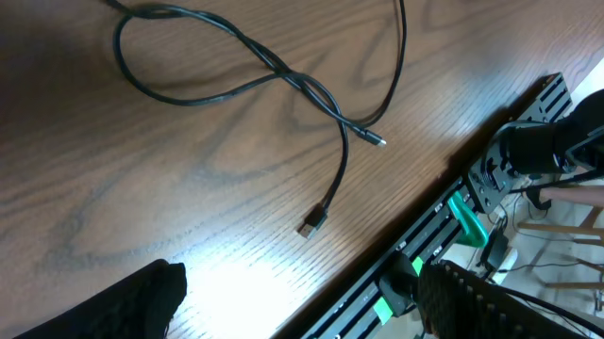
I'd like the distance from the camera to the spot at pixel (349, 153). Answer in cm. Around 32.8 cm
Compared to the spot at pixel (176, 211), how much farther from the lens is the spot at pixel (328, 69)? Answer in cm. Around 7.1 cm
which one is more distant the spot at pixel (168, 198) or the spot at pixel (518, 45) The spot at pixel (518, 45)
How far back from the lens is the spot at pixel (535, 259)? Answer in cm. Around 192.0 cm
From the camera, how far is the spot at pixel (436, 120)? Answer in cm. Around 39.0 cm
